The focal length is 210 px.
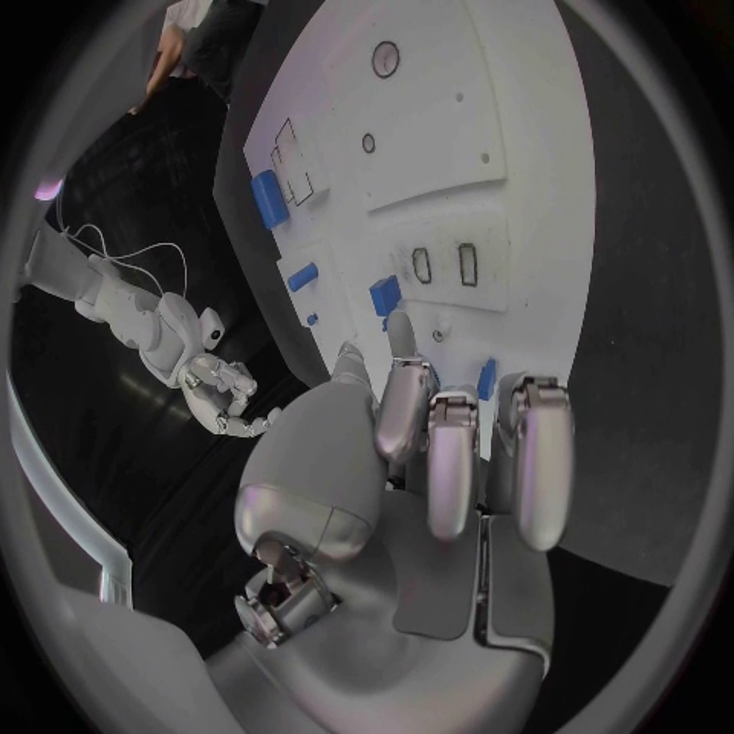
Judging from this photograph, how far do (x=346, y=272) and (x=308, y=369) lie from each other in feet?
1.029

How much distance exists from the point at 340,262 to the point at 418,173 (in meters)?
0.125

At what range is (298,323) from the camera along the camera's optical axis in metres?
0.391

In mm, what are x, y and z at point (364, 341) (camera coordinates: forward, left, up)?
(261, 9, 25)

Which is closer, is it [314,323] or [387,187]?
[387,187]

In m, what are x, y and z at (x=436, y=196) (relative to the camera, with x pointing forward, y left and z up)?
(0.114, -0.042, 0.089)

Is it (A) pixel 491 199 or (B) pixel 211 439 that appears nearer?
(A) pixel 491 199

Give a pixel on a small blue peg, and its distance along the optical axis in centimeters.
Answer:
(488, 378), 13.9 centimeters

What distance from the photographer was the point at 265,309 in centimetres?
51.7

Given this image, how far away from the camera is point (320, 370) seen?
17.02 inches

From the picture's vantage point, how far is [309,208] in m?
0.199

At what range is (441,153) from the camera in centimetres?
9.1

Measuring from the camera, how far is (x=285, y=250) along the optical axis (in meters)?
0.278

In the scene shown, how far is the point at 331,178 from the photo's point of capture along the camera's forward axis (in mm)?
159

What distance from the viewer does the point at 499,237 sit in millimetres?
96

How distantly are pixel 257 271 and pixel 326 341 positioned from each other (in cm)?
25.9

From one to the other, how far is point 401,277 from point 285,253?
0.215 meters

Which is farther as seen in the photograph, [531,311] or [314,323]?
[314,323]
